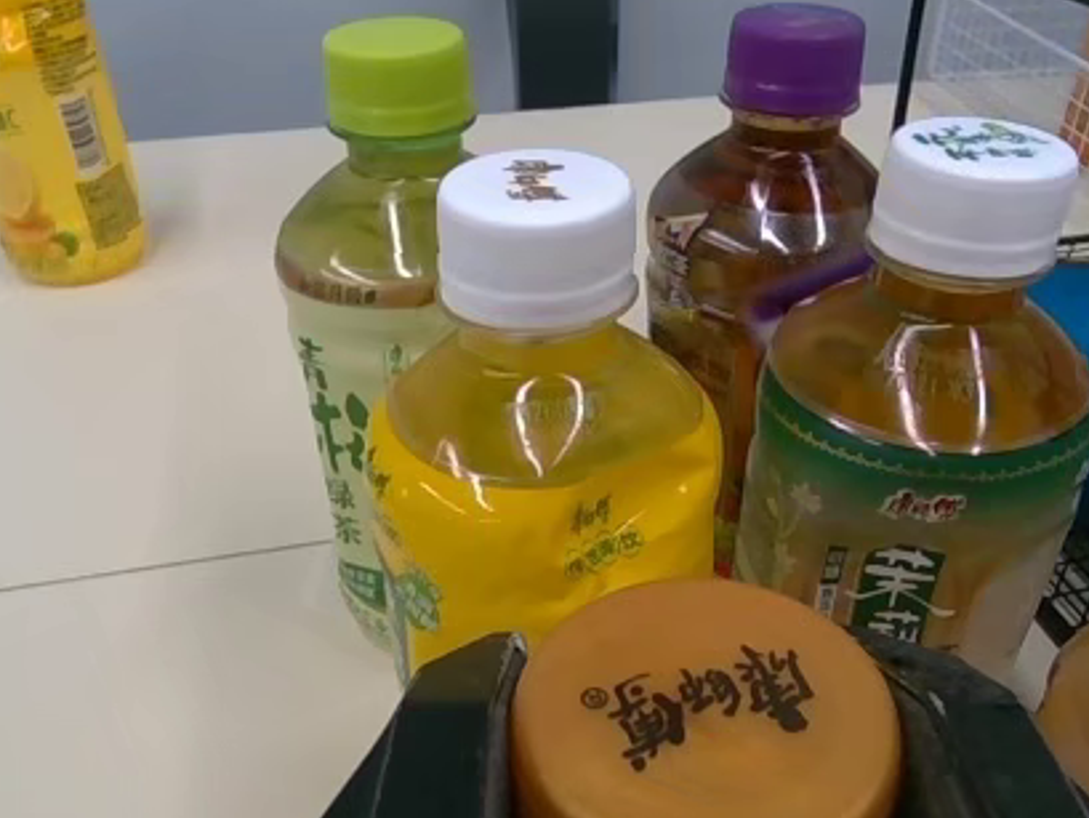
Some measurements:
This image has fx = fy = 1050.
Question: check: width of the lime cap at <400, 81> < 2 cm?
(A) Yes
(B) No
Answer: B

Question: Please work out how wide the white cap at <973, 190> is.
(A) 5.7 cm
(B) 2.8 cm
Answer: B

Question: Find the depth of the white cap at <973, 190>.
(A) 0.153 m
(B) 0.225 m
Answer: A

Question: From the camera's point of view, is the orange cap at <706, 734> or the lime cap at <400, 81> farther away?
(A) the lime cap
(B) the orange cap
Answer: A

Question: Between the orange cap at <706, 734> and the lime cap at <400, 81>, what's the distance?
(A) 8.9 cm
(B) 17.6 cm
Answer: B

